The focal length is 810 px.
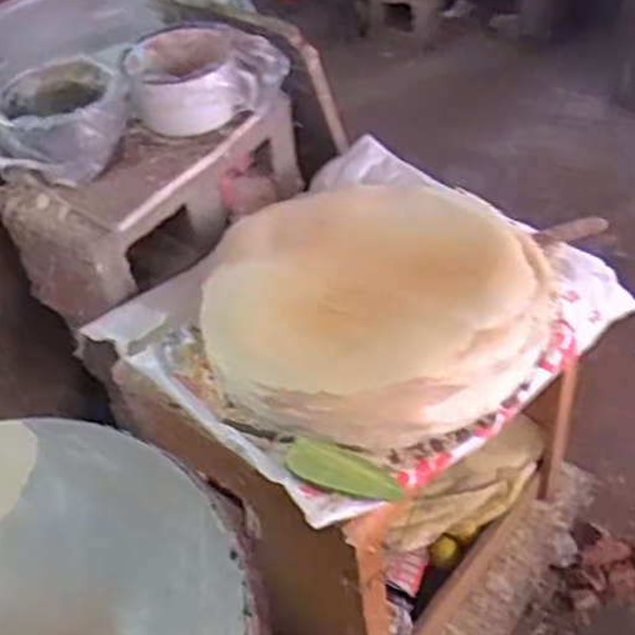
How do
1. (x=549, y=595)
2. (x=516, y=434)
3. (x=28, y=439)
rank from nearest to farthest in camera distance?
1. (x=28, y=439)
2. (x=516, y=434)
3. (x=549, y=595)

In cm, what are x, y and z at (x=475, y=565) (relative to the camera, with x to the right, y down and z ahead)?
(23.6, 37.0, 122.9)

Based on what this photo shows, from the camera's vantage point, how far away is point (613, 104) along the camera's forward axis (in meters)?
2.308

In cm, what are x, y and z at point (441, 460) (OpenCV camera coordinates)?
(12.3, 14.1, 80.8)

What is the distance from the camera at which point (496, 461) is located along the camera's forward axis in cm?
123.0

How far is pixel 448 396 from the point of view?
2.560 feet

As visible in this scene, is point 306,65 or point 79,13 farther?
point 79,13

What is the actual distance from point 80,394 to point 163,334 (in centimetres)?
37.8

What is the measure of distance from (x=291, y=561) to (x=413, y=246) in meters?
0.393

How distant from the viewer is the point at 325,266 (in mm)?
943

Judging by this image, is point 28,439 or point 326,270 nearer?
point 28,439

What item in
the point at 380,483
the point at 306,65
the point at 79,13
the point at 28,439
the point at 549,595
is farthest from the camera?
the point at 79,13

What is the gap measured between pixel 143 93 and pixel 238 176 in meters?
0.214

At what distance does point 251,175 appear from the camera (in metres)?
1.185

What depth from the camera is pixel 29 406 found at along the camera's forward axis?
48.98 inches

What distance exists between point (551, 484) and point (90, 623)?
3.098ft

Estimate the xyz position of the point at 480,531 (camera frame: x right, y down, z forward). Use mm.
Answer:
(245, 321, 1233)

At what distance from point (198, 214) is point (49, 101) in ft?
0.778

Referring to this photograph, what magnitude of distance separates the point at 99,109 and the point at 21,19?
3.020 ft

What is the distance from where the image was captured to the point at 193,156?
3.371ft

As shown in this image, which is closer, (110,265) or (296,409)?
(296,409)

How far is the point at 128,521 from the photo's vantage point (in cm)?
57.8

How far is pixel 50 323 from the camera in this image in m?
1.203
